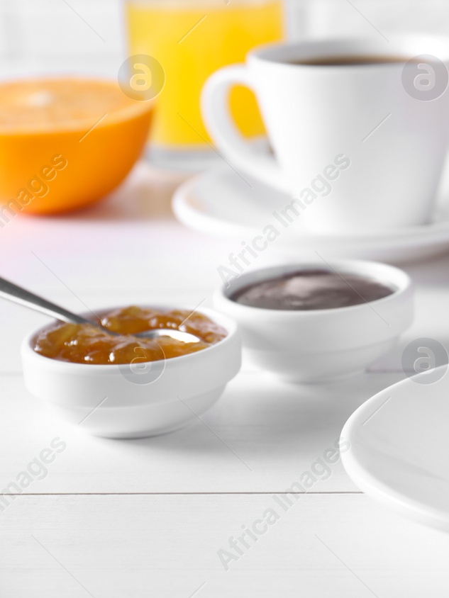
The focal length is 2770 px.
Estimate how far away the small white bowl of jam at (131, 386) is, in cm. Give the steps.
Edges: (24, 382), (241, 359)
True span ≈ 7.2 cm
Span in the image = √((241 − 24)² + (382 − 359)²) = 218 px
Distance = focal length × true span / span in the image = 2770 × 7.2 / 218 = 91.5 cm
